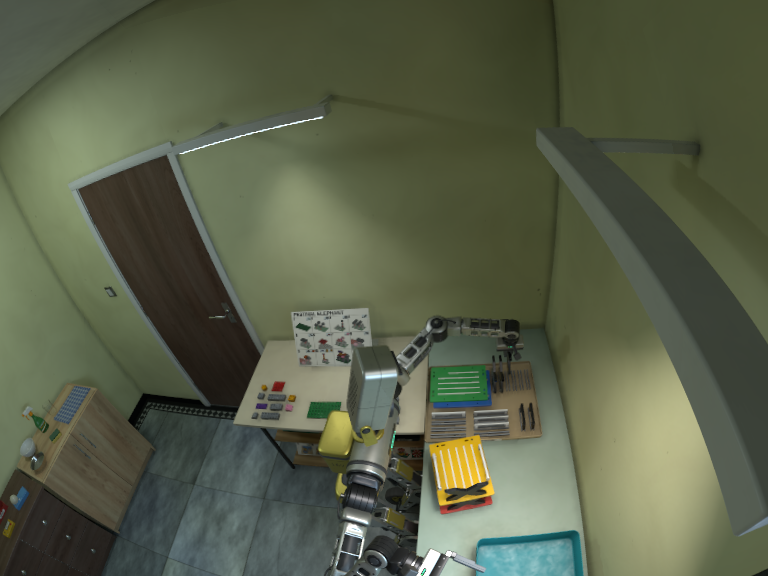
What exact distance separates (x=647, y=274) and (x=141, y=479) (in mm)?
3328

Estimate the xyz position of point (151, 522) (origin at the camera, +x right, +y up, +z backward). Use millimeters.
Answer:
(-1667, -1681, -2029)

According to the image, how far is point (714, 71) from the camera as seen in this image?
37.0cm

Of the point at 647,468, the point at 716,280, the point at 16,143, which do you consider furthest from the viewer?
the point at 16,143

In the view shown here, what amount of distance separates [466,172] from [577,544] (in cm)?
146.4

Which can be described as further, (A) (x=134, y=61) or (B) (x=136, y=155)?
(B) (x=136, y=155)

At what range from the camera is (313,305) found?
2.015m

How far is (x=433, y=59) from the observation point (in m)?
1.203

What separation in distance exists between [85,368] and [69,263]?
2.919ft

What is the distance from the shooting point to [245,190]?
162.4cm

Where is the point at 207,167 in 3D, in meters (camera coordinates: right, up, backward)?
(-0.806, 0.551, -1.564)

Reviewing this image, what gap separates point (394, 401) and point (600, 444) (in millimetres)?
719

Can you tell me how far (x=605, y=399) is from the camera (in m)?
1.032

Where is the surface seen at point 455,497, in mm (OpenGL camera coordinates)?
(247, -724, -1173)

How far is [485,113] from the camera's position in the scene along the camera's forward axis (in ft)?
4.284

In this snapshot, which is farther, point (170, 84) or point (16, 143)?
point (16, 143)

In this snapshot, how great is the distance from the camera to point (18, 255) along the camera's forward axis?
5.947 ft

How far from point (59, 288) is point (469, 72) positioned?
120.31 inches

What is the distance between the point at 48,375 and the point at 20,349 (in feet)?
1.027

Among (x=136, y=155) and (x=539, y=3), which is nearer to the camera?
(x=539, y=3)

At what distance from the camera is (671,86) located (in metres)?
0.508

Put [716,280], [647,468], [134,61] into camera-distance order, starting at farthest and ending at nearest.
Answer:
1. [134,61]
2. [647,468]
3. [716,280]

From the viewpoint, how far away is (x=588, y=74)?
0.896 m
